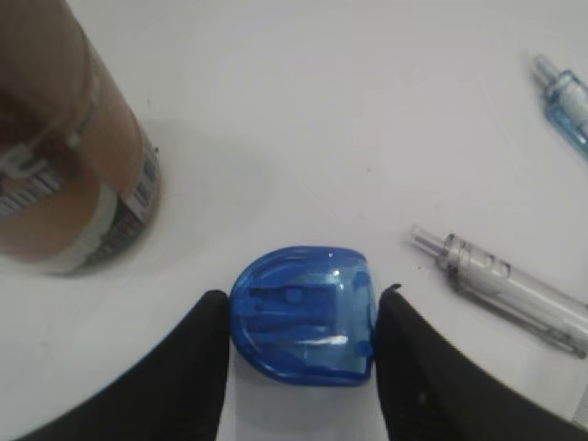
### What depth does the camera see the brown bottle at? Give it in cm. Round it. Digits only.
11

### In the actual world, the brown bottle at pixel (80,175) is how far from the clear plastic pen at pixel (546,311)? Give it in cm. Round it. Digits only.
13

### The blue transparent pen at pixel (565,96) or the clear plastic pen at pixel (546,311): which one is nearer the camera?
clear plastic pen

